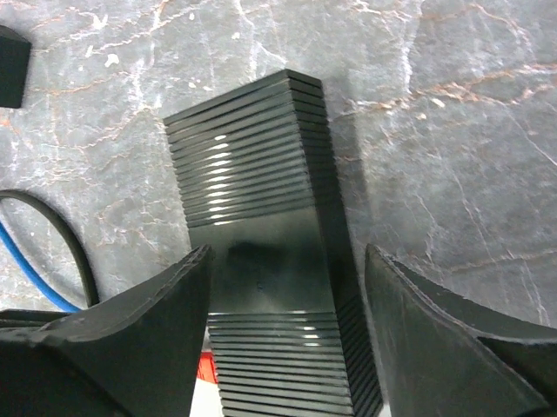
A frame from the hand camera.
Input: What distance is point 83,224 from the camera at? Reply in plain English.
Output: 10.0 inches.
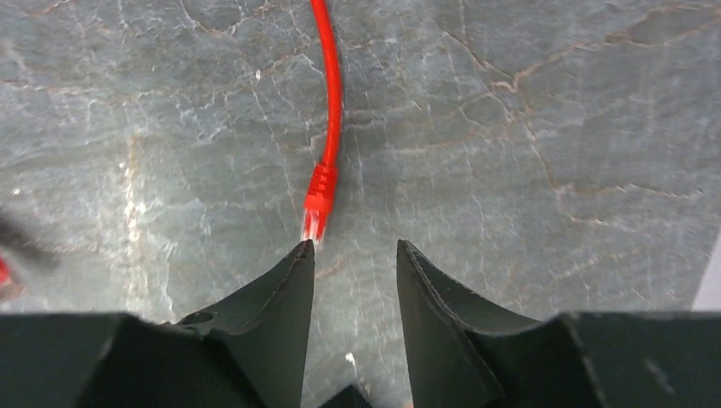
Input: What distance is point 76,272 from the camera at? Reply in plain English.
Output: 6.7 inches.
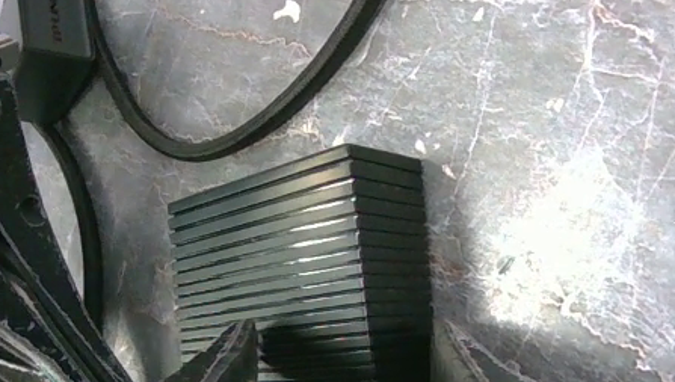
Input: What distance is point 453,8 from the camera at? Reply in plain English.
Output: 6.3 inches.
